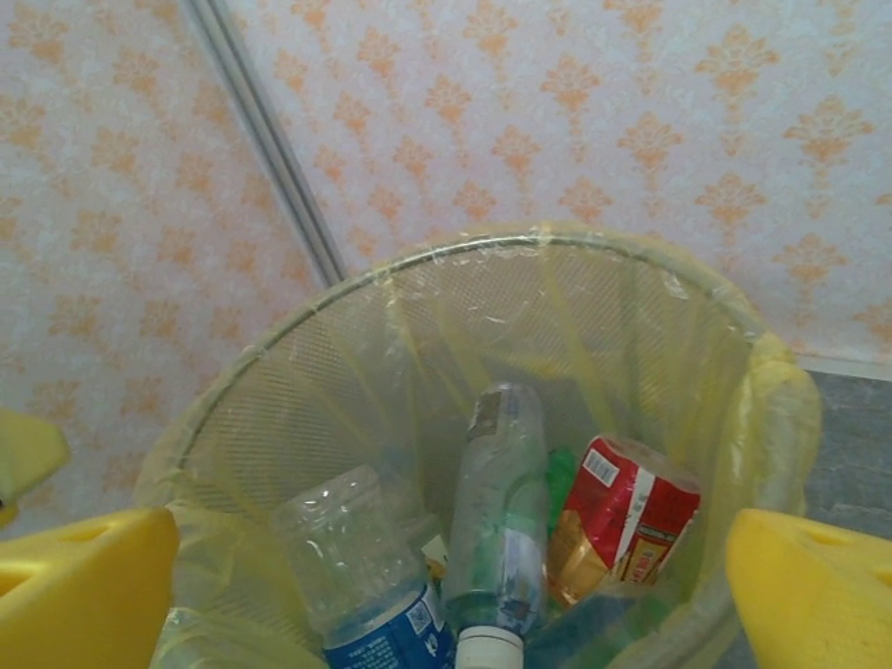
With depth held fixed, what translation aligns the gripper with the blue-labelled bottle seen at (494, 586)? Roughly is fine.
Approximately 2cm right and 16cm down.
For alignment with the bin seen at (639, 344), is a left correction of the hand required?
No
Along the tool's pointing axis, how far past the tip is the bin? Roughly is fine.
Approximately 20cm.
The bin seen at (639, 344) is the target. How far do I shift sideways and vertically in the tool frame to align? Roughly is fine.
You'd move 10cm right and 7cm down.
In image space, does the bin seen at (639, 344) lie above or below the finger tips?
The bin seen at (639, 344) appears above the finger tips in the picture.
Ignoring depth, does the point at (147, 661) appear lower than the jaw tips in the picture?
Yes.
